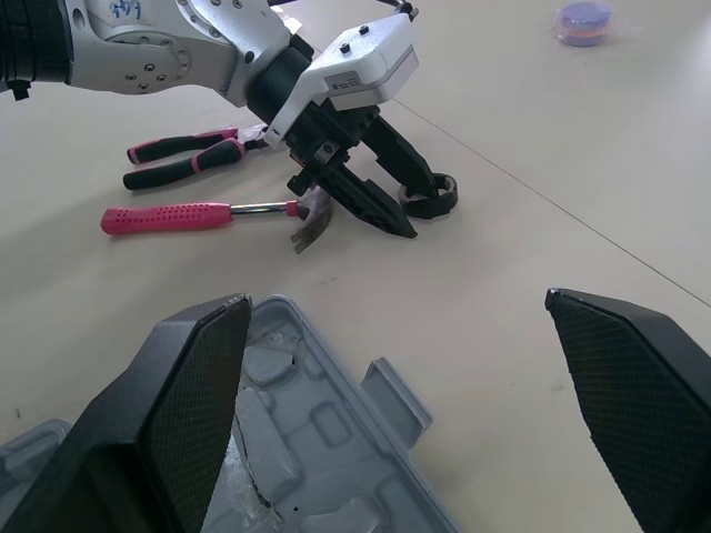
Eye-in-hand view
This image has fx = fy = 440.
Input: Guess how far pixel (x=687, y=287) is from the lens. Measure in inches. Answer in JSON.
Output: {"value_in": 10}
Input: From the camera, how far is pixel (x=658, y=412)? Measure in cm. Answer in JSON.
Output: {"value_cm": 7}
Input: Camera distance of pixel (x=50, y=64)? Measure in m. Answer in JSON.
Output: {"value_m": 0.23}
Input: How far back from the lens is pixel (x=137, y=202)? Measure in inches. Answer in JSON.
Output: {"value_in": 15}
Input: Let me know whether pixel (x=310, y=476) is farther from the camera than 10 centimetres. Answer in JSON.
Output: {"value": true}
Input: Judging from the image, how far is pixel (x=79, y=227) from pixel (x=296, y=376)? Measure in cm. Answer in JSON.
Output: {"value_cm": 25}
